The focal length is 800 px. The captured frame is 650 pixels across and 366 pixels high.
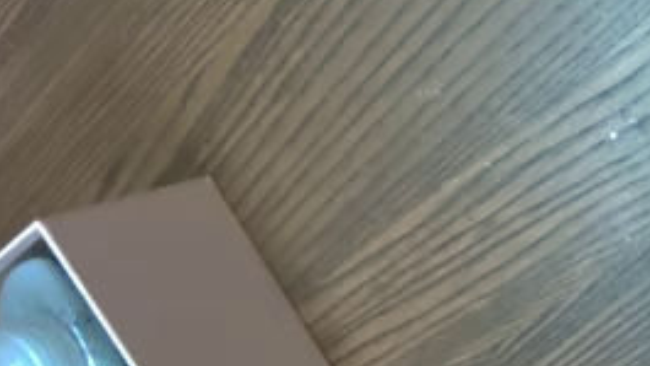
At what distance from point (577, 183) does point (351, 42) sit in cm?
12.2

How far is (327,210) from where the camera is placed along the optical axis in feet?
1.303

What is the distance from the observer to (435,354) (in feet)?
1.245

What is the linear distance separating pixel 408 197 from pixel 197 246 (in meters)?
0.102

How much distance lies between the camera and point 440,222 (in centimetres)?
36.6

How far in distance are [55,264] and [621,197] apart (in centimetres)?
23.8

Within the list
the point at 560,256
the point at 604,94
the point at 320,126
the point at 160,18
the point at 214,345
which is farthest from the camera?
the point at 160,18

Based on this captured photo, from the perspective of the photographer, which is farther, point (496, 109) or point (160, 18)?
point (160, 18)

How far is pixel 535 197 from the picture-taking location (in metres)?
0.340

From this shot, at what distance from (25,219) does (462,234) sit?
0.273 m

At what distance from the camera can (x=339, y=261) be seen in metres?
0.398

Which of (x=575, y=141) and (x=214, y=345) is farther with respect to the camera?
(x=214, y=345)

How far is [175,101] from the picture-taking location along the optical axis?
0.433 meters

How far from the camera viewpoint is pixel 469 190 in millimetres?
356

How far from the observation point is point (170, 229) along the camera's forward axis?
1.274ft

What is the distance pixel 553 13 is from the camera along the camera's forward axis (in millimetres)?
323

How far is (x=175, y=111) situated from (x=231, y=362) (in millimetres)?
138

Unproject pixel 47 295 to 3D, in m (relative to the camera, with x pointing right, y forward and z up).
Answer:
(-0.109, 0.350, -0.046)

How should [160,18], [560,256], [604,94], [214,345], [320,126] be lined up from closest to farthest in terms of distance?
1. [604,94]
2. [560,256]
3. [214,345]
4. [320,126]
5. [160,18]

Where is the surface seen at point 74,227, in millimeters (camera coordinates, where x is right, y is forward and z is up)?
(-99, 351, -19)

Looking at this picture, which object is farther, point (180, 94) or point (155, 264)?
point (180, 94)

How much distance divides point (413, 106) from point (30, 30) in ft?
0.752

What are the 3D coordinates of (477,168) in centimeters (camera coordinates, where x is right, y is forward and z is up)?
(6.8, 35.2, 0.7)
